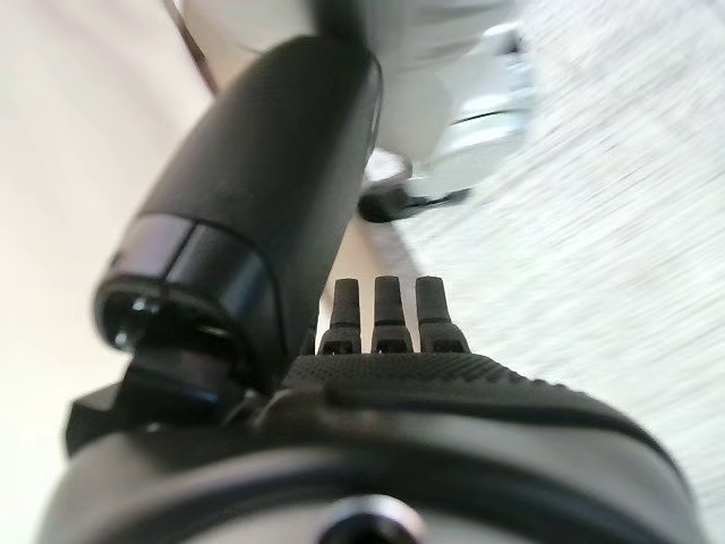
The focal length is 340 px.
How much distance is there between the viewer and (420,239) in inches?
24.92

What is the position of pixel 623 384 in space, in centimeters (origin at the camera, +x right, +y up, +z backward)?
(48.9, -19.6, -58.4)

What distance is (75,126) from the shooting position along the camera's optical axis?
0.257 meters

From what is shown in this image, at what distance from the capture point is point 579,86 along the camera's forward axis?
1.793 ft

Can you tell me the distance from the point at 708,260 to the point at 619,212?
15.1 cm

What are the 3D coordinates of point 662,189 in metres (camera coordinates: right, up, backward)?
(0.510, 0.125, -0.535)

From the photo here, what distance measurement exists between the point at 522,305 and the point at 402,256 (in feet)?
0.735

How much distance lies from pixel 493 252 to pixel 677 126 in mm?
322

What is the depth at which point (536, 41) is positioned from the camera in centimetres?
55.2

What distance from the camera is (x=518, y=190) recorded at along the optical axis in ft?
1.915

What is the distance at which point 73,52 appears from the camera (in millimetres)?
276

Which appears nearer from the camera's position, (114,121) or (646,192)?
(114,121)

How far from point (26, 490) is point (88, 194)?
191 millimetres

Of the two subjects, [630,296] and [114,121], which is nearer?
[114,121]

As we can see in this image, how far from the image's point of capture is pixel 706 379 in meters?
0.551

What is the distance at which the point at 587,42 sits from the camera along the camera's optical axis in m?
0.536

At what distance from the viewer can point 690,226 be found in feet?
1.742

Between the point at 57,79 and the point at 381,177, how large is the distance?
48.5 centimetres

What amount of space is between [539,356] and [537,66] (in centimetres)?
48.7

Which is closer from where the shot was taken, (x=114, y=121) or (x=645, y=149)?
(x=114, y=121)

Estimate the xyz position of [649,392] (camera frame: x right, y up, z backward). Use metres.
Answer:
(0.528, -0.207, -0.575)
